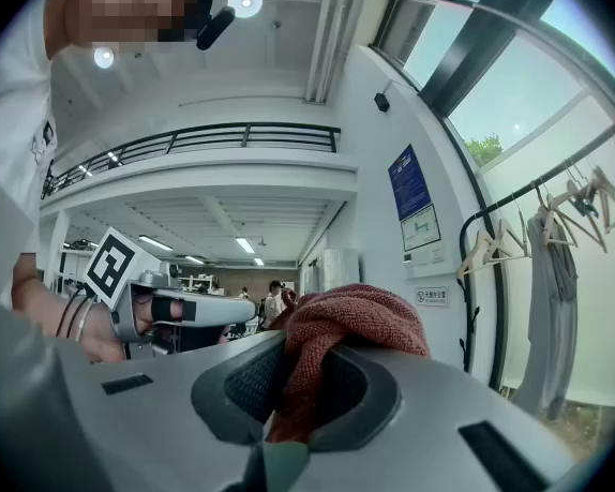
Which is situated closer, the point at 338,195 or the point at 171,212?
the point at 338,195

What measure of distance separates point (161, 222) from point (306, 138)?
3609 mm

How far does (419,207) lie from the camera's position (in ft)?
2.92

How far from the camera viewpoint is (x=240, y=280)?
5.71 metres

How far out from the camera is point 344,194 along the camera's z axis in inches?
74.99

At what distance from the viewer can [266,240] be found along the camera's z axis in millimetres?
4336

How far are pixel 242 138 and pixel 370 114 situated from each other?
5.868ft

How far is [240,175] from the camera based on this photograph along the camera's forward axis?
1.69 metres

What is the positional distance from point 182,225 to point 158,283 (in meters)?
4.14

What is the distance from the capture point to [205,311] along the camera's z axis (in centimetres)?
13.2

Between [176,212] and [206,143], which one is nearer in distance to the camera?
[206,143]

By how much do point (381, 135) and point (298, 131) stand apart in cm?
155.9

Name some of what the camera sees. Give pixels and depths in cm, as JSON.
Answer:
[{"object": "blue notice", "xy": [408, 181], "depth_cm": 97.2}, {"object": "red cloth", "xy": [354, 314], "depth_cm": 7.8}]

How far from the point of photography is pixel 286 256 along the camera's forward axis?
5501mm

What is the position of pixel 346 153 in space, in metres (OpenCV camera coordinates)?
(0.567, -1.314, 2.136)

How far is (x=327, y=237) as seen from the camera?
3184 millimetres

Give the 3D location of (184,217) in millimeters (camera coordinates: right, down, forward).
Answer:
(-2527, -621, 2836)

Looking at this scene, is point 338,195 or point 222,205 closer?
point 338,195
